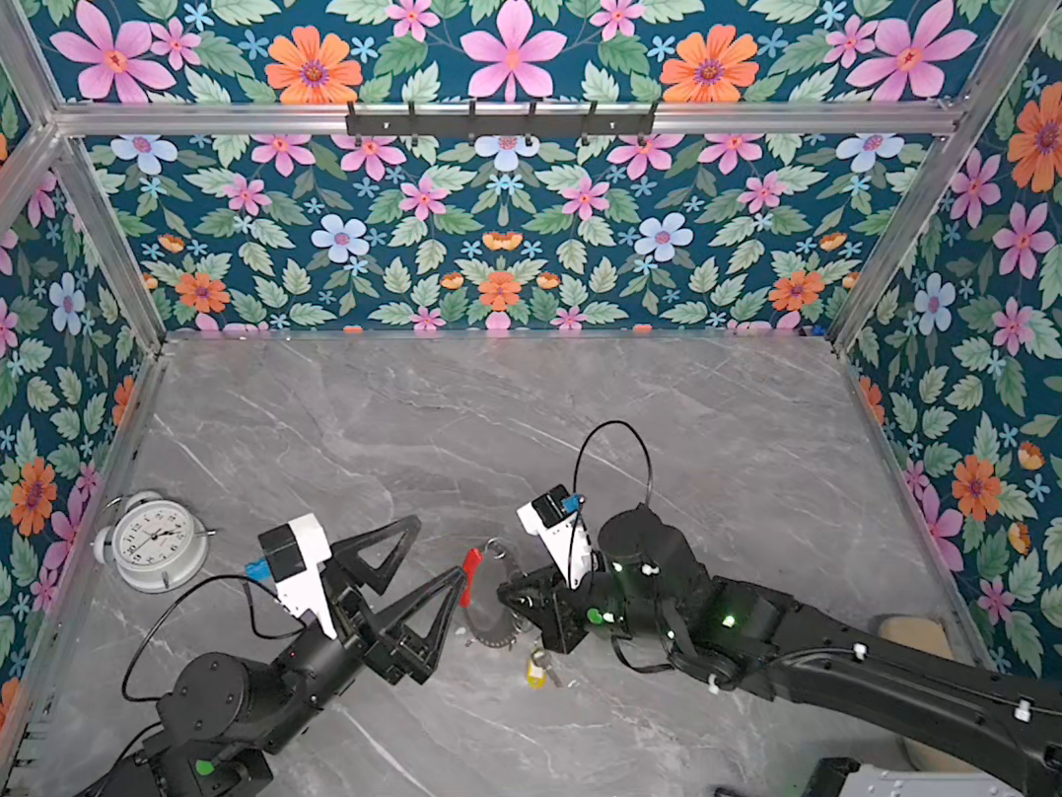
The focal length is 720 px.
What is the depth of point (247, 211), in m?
1.083
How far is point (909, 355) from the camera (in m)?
1.101
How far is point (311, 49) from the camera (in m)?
0.893
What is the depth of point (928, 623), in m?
0.889
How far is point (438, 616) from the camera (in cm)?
55.8
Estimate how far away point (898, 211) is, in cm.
107.3
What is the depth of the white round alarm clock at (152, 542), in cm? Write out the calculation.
Edges: (136, 588), (167, 497)
Real size ≈ 12.1 cm
Apparent size = √((167 − 136)² + (588 − 497)²) = 96 px
Depth = focal length × real size / apparent size = 720 × 12.1 / 96 = 90.8 cm
